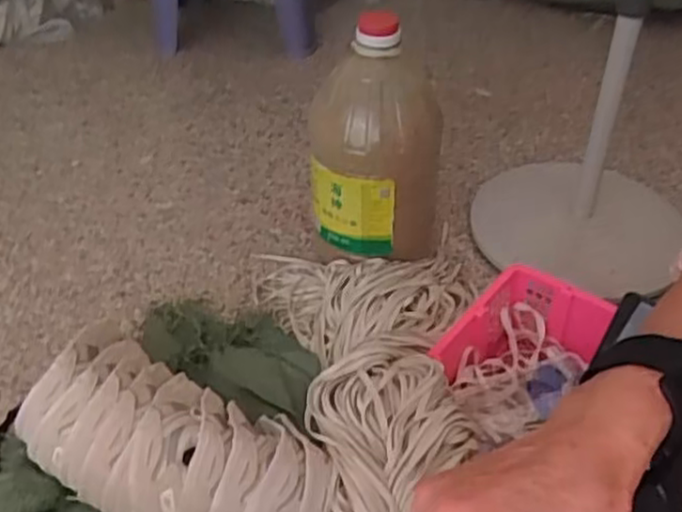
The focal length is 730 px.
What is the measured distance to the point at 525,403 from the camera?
1.026 metres

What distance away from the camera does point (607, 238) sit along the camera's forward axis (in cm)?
144.6

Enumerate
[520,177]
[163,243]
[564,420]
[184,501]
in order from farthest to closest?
[520,177] > [163,243] > [184,501] > [564,420]

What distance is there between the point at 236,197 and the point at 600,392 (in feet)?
3.692

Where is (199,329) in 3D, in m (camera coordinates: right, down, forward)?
(-0.210, 0.109, 1.093)

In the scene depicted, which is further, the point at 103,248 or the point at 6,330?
the point at 103,248

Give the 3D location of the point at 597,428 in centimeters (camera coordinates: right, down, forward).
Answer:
(11.8, 7.9, 33.0)

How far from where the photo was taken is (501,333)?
1163 millimetres

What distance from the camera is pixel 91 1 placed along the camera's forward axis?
1577mm

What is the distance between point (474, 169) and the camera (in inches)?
67.29

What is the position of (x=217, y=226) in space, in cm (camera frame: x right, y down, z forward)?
(-22.4, -5.3, 133.1)

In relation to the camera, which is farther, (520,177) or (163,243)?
(520,177)

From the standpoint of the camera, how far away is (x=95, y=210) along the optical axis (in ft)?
4.495

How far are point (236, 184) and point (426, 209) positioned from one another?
400 mm

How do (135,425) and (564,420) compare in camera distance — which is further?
(135,425)

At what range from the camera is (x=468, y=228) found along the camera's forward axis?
4.797 feet

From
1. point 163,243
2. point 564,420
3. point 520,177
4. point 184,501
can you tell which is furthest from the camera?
point 520,177

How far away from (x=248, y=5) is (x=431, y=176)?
0.994 meters

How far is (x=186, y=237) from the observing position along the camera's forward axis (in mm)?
1294

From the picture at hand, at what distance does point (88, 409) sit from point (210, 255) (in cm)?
45.6

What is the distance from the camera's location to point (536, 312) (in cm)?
116.6

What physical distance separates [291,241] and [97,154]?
0.464 metres

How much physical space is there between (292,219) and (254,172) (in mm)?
160
